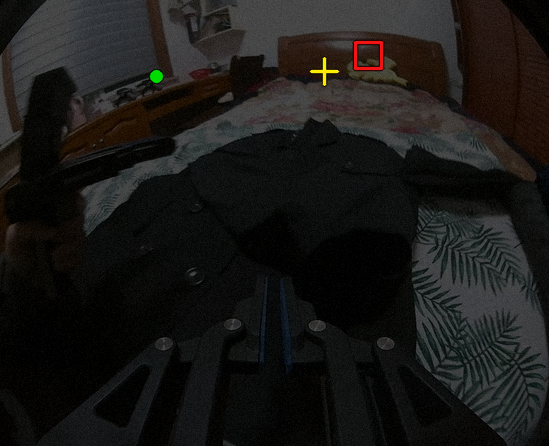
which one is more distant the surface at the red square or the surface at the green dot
The surface at the green dot.
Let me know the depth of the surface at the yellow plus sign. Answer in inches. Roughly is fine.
Maybe 59 inches.
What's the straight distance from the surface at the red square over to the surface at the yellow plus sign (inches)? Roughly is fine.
Close to 16 inches.
